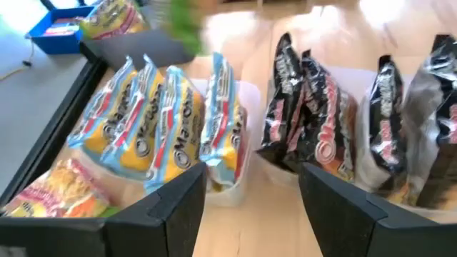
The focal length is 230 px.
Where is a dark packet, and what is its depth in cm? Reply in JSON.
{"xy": [283, 117], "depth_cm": 20.9}
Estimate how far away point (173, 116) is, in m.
0.239
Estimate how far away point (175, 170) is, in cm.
21.8
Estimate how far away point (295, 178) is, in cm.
27.9
